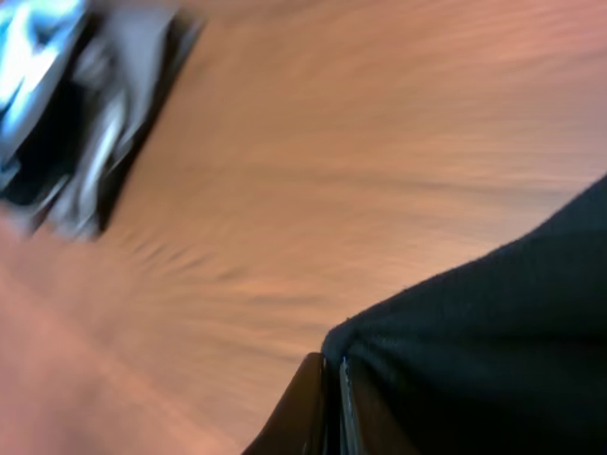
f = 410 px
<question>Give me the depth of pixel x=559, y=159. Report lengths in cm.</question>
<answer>about 21.0 cm</answer>
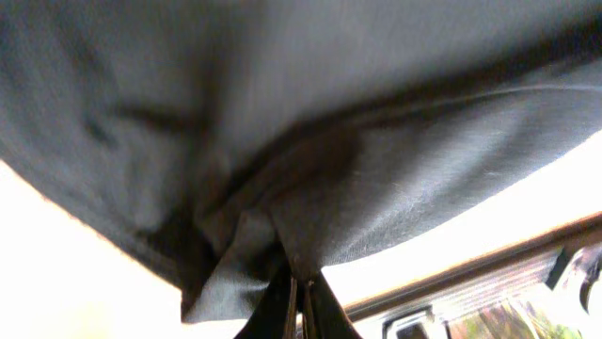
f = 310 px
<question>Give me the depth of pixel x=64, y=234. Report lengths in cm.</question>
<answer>about 15.4 cm</answer>
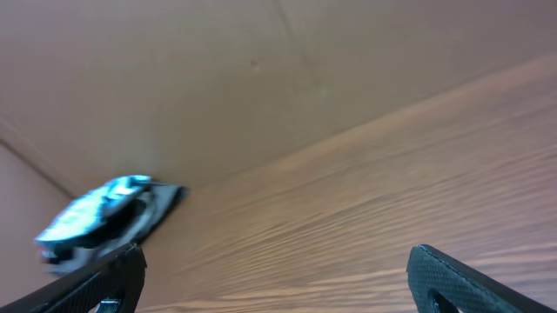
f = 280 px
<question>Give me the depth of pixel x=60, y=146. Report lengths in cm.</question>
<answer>about 83.2 cm</answer>
